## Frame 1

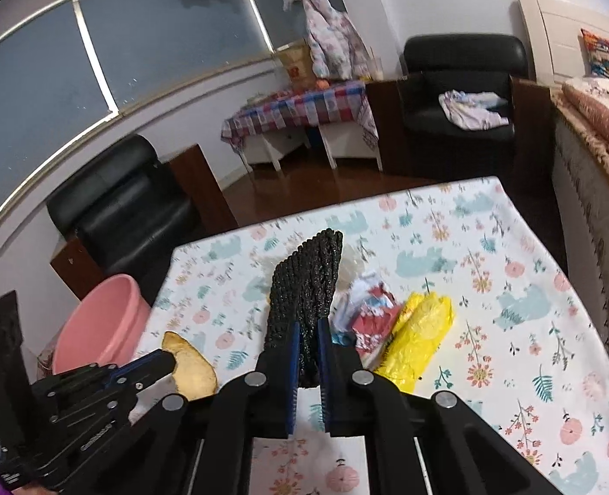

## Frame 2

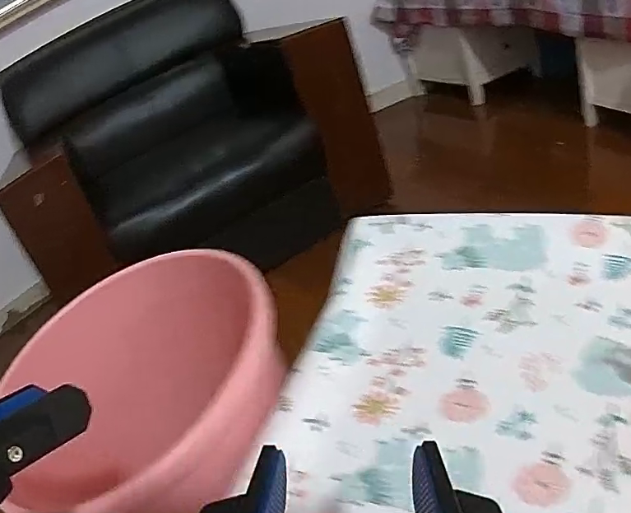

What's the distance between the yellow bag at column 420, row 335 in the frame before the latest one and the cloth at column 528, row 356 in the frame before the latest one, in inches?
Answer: They're about 3.9 inches apart.
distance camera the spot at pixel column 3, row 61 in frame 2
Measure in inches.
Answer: 52.6 inches or so.
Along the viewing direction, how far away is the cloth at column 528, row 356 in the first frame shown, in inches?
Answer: 5.5 inches.
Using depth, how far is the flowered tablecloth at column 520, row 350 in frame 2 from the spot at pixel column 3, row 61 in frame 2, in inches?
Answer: That's roughly 67.6 inches.
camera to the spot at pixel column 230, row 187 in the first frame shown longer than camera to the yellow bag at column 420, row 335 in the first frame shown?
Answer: yes
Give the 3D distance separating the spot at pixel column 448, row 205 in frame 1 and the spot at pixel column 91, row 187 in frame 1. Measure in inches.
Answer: My estimate is 67.7 inches.
